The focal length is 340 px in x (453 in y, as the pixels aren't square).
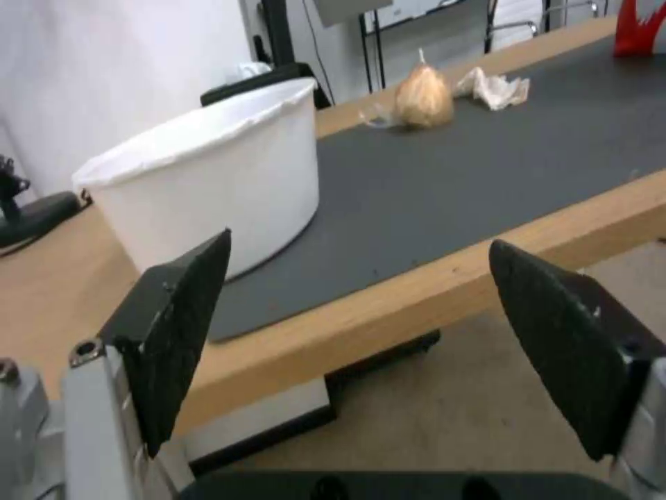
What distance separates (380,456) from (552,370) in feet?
3.308

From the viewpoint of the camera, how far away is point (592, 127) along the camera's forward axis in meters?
0.347

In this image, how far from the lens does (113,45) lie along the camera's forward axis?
715 millimetres

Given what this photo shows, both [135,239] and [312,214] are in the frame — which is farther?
[312,214]

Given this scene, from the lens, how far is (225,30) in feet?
2.441

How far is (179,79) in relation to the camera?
75.6 centimetres

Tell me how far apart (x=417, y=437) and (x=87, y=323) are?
0.935m

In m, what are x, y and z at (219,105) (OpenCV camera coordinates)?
(-0.143, -0.138, 0.424)

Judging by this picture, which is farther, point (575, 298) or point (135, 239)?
point (135, 239)

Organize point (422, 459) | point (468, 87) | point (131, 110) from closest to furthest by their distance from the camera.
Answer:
1. point (468, 87)
2. point (131, 110)
3. point (422, 459)

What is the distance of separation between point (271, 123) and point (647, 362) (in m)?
0.238

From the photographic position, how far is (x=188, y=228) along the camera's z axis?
0.843 ft

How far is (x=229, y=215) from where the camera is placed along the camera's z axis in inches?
10.31

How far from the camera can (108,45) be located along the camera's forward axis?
713 millimetres

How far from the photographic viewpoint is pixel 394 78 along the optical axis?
3070mm

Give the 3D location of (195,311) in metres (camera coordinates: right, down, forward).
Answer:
(-0.040, 0.013, 0.100)

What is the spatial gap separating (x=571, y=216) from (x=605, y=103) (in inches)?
9.00

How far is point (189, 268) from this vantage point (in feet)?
0.321

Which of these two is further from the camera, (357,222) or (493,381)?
(493,381)

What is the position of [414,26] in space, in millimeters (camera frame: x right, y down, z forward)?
(723, -1496, 2978)

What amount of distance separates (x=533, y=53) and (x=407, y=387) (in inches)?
32.15

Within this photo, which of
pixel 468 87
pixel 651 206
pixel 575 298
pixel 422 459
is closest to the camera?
pixel 575 298

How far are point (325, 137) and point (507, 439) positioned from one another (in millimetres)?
832
